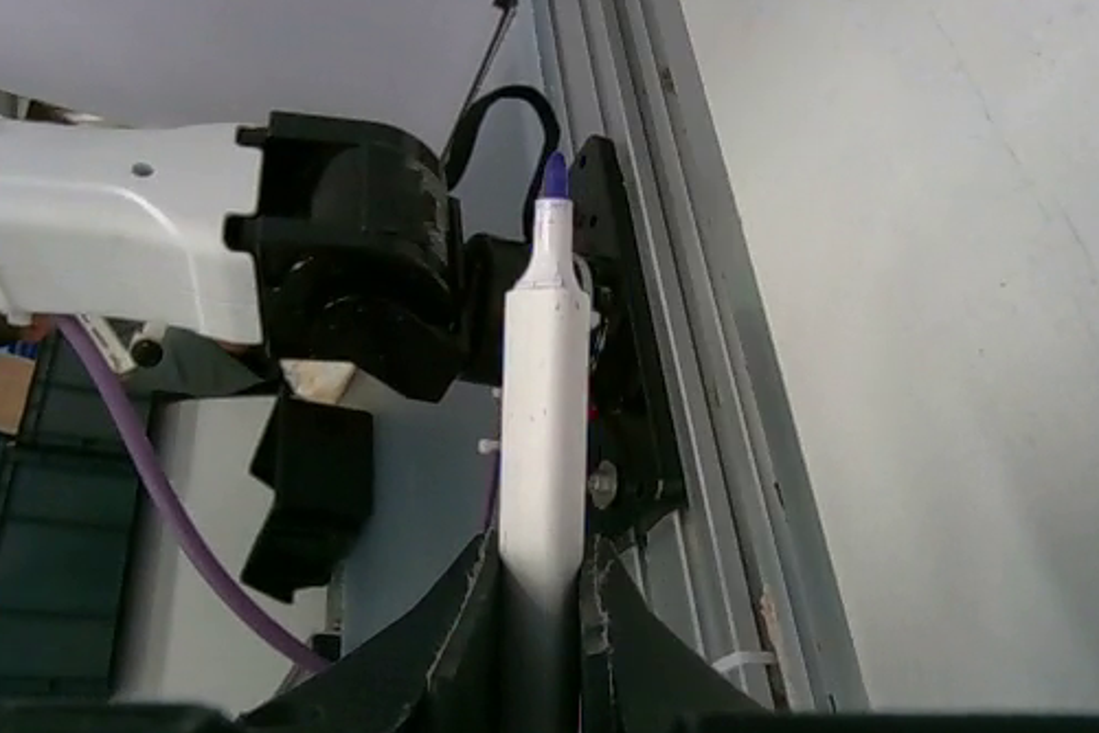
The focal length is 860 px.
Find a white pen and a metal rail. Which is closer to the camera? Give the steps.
White pen: pixel (545, 468), depth ≈ 12.8 cm
Metal rail: pixel (700, 358), depth ≈ 32.9 cm
Comparison: 12.8 < 32.9
Answer: white pen
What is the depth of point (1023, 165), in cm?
20.2
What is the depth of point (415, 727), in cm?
6.9
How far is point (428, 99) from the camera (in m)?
0.629
